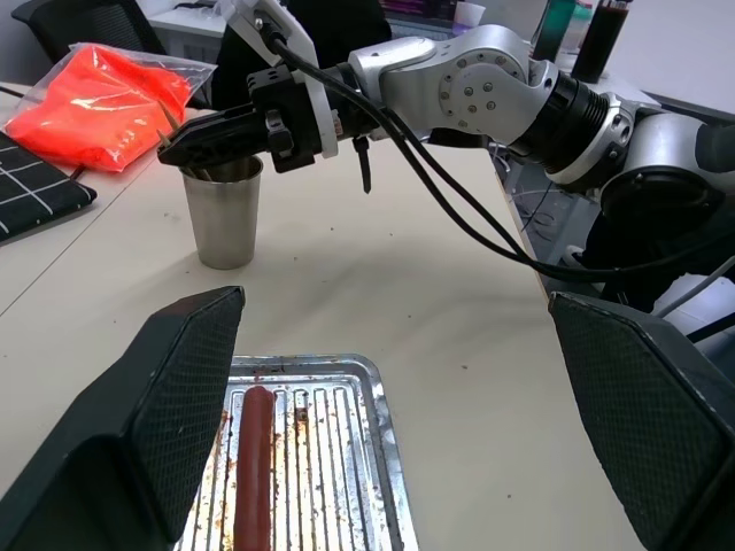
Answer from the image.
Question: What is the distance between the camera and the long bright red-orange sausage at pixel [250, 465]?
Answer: Around 230 millimeters.

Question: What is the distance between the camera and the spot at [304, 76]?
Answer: Around 273 millimeters.

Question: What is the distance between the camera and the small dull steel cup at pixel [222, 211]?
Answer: Around 332 millimeters.

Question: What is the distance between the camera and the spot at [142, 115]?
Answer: Around 531 millimeters.

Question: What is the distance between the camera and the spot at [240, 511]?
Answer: Around 214 millimeters.

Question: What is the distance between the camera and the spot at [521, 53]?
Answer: Around 285 millimeters.

